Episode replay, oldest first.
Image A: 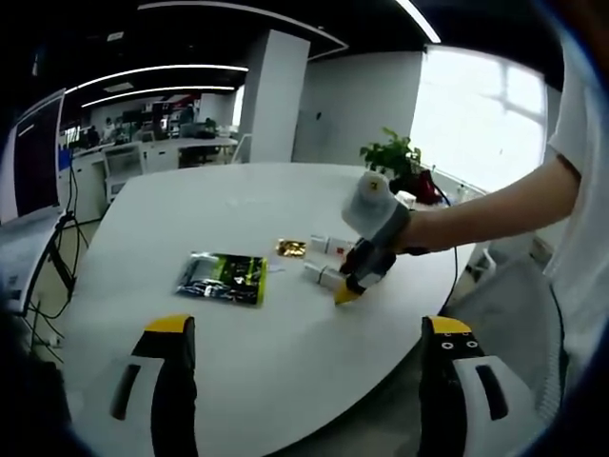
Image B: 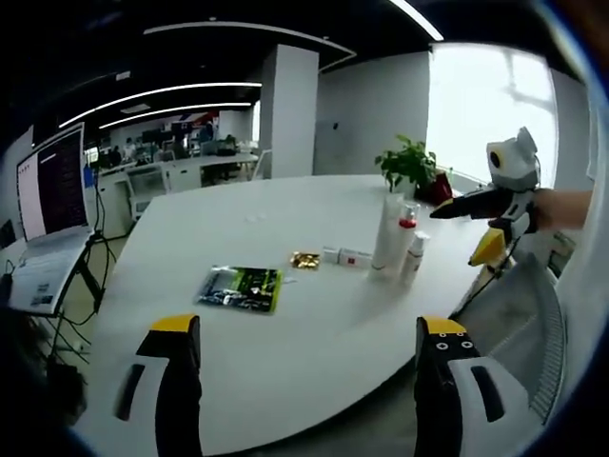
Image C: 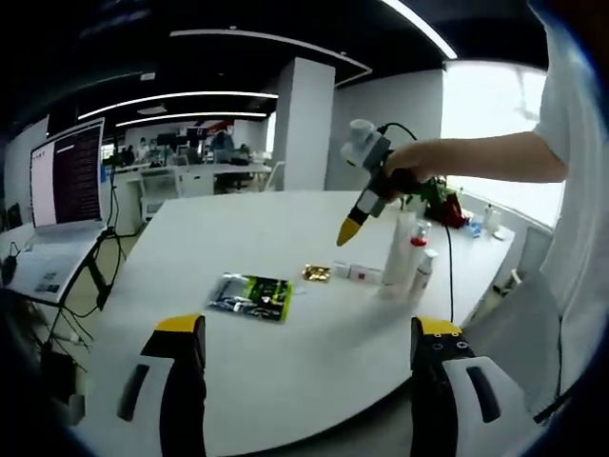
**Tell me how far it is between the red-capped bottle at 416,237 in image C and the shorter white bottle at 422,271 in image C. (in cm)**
They're about 7 cm apart.

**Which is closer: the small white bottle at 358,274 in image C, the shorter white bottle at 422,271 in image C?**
the shorter white bottle

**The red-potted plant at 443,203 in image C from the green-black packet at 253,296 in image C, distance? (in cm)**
Roughly 110 cm in a straight line.

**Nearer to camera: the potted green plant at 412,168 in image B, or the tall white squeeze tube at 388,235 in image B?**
Should be the tall white squeeze tube.

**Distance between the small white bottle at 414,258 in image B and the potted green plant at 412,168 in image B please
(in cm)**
Roughly 77 cm in a straight line.

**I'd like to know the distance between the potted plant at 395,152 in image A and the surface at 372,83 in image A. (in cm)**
About 228 cm apart.

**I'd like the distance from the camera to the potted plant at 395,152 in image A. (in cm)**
It's 96 cm away.

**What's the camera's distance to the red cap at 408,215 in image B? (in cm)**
Roughly 37 cm.

